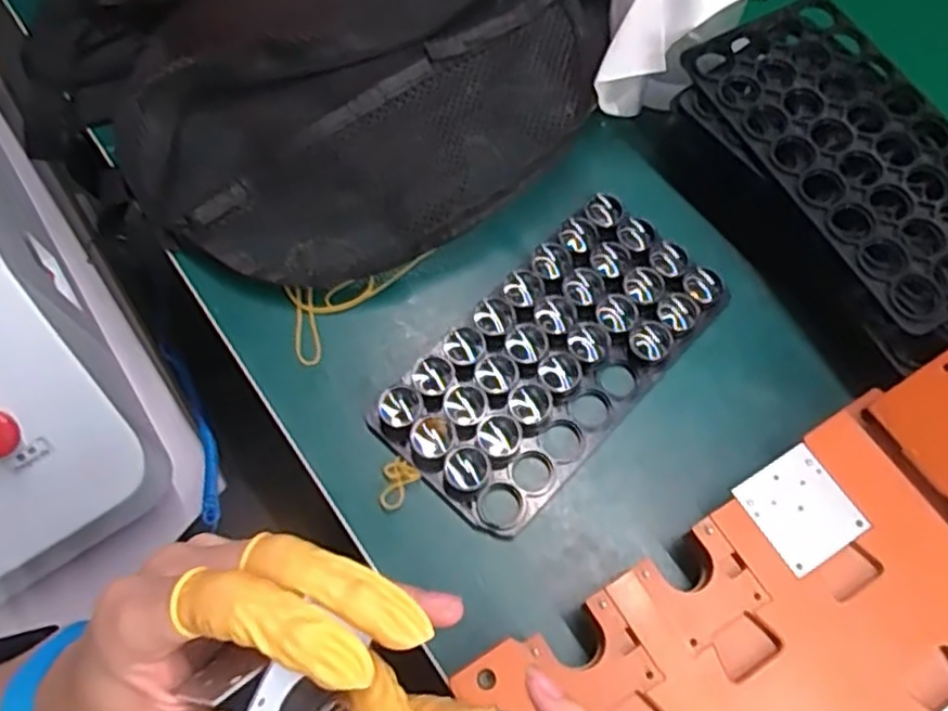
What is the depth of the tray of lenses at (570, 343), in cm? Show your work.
Edge pixels: (657, 231), (428, 485)
Physical size: about 18.4 cm
Size in the image = sqrt((657 - 428)^2 + (485 - 231)^2) = 342 px
Focal length: about 750 px
Depth = focal length * physical size / size in the image = 750 * 18.4 / 342 = 40.4 cm
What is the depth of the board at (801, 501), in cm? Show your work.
Edge pixels: (767, 465), (836, 554)
Physical size: about 5.2 cm
Size in the image = sqrt((836 - 767)^2 + (554 - 465)^2) = 113 px
Depth = focal length * physical size / size in the image = 750 * 5.2 / 113 = 34.5 cm
